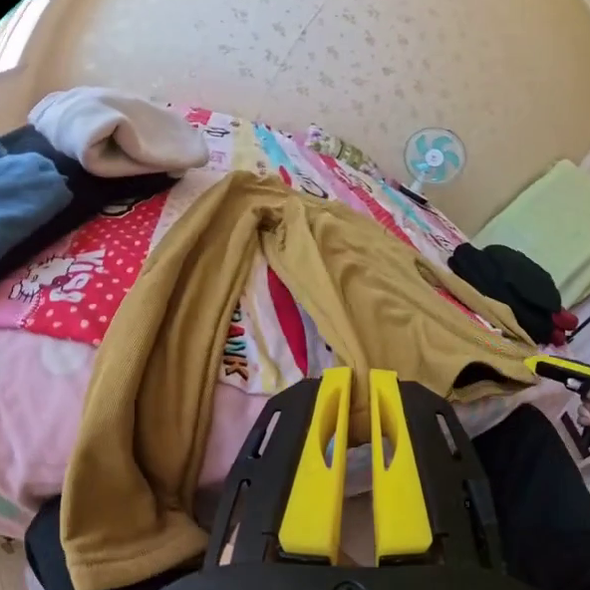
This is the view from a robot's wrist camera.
1. Okay, point x=514, y=282 versus point x=141, y=381: which one's closer to the camera?
Point x=141, y=381.
2. How far from the camera would you say point x=221, y=469 is? Roughly is fine.
22 centimeters.
3. What depth does the camera see point x=220, y=302 at? Roughly is fine.
30 centimeters.
4. how far away is point x=563, y=193 from the camera in this shot
Roughly is fine.
170 centimeters.
5. Estimate depth: point x=484, y=151. Roughly is fine.
184 centimeters.
6. what depth is point x=234, y=401 at
Roughly is fine.
25 centimeters.
7. Next, the distance between point x=234, y=401 and point x=220, y=302. Roughly is fine.
10 centimeters.
